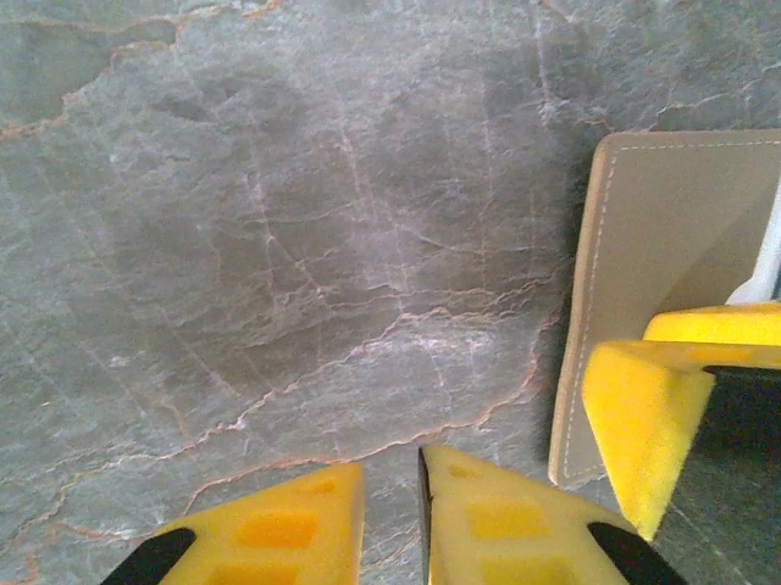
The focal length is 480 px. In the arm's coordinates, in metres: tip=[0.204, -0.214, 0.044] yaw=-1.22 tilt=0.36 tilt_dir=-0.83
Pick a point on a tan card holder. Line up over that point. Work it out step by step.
Tan card holder: pixel (679, 201)
Spot straight below the gripper: (348, 388)
Gap right in the picture ≈ 0.093 m
Gap up in the picture ≈ 0.043 m
Picture right, in the arm's axes = (cos(yaw), sin(yaw)) = (cos(-1.22), sin(-1.22)) = (0.344, -0.939)
Picture up, in the arm's axes = (-sin(yaw), cos(yaw)) = (0.939, 0.344)
Move = gap right · picture right + gap up · picture up = 0.093 · (0.344, -0.939) + 0.043 · (0.939, 0.344) = (0.072, -0.073) m
Target = tip + move = (0.204, -0.214) + (0.072, -0.073) = (0.276, -0.287) m
Length of the move = √(0.072² + (-0.073)²) = 0.103 m
Lined up before moving (within 0.02 m)? 0.103 ≥ 0.02, so no
